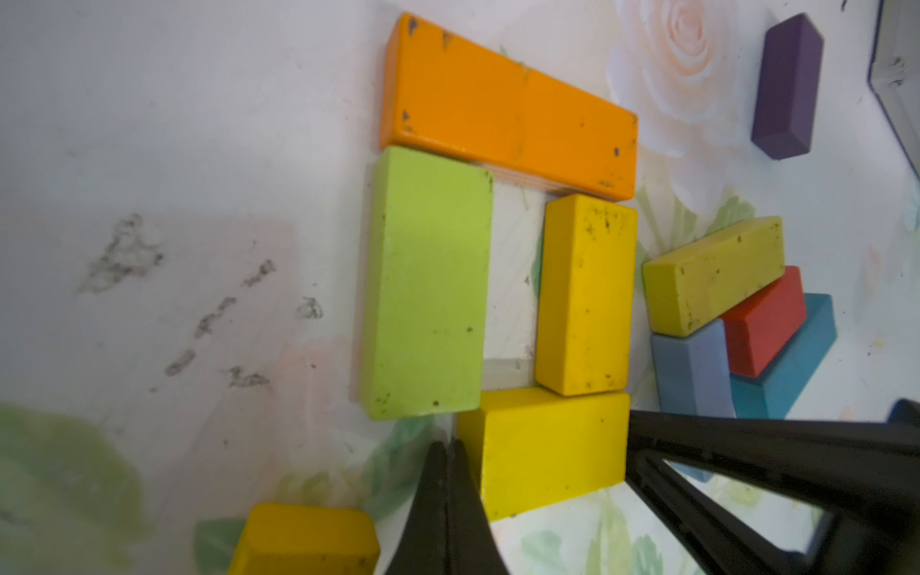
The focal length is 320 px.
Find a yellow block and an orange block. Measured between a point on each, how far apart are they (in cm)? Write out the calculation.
Yellow block: pixel (585, 294), depth ≈ 10.2 cm
Orange block: pixel (508, 104), depth ≈ 8.9 cm
Offset in the image plane ≈ 5.6 cm
Depth offset = 10.2 − 8.9 = 1.3 cm
Distance = √(offset in the image plane² + depth offset²) = √(5.6² + 1.3²) = 5.7 cm
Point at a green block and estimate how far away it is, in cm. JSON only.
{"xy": [428, 279], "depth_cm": 7.9}
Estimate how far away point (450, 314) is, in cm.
8.2
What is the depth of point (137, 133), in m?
0.066
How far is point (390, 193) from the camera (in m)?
0.075
